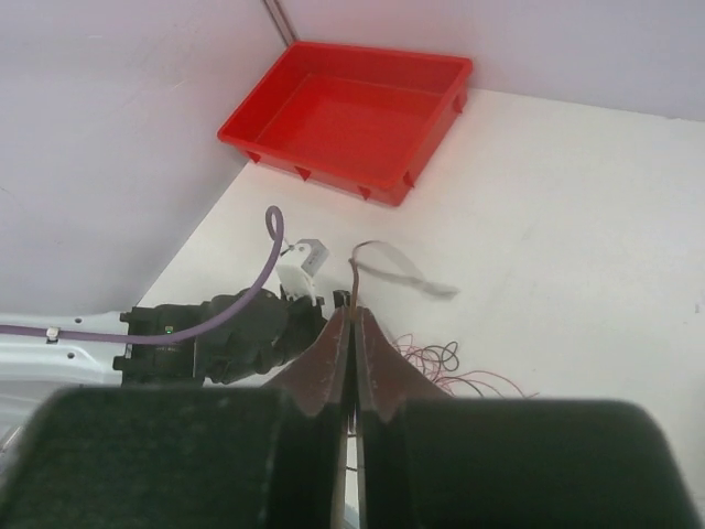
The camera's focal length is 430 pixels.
<question>which is nearer, pixel (345, 155) or pixel (646, 87)</question>
<answer>pixel (646, 87)</answer>
<question>Pixel (611, 190) or pixel (407, 66), farther from camera?</question>
<answer>pixel (407, 66)</answer>
<question>Camera distance of pixel (603, 42)?</question>
<answer>60.9 centimeters</answer>
<question>Say the depth of pixel (597, 382).</question>
<answer>51.8 centimeters</answer>
<question>How far off is pixel (419, 353) from whoever took this picture?</question>
<answer>60.3 centimeters</answer>
